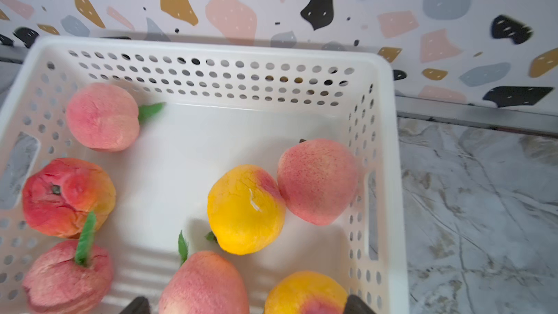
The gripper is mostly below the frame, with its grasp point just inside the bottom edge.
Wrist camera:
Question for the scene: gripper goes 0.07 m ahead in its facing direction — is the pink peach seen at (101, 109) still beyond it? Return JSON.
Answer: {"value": true}
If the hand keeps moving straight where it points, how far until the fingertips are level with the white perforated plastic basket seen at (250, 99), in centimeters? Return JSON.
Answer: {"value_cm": 21.3}
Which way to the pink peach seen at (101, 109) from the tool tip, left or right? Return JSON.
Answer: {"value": "left"}
